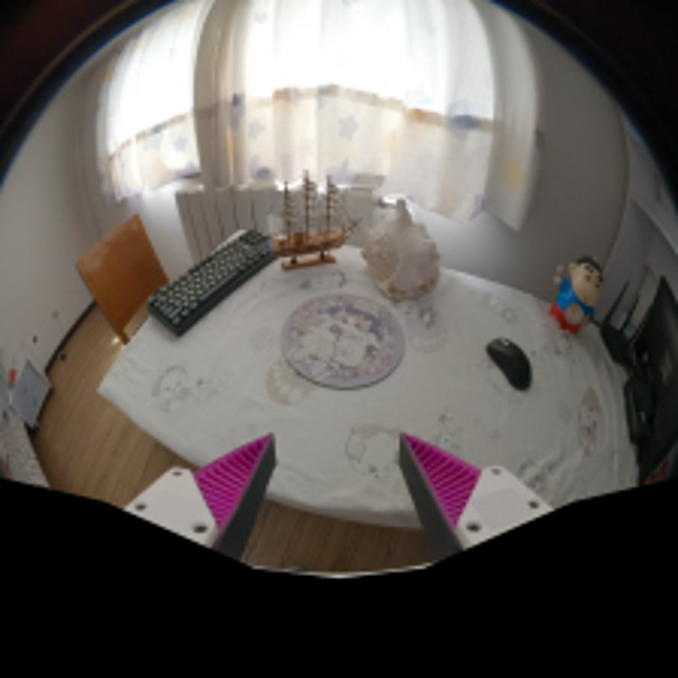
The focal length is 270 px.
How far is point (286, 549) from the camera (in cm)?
81.3
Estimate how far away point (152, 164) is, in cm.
72.4
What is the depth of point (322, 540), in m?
0.86
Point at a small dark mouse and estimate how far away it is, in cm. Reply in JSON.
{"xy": [510, 361], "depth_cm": 43.3}
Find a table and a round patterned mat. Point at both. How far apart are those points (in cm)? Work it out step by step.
Table: pixel (213, 410), depth ≈ 37.1 cm
Round patterned mat: pixel (343, 346), depth ≈ 46.8 cm
Gap across the image ≈ 22.7 cm
Depth gap = 46.8 - 37.1 = 9.7 cm
Straight-line distance = √(gap across the image² + depth gap²) = √(22.7² + 9.7²) = 24.7 cm
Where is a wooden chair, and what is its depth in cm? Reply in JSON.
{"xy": [122, 270], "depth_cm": 72.5}
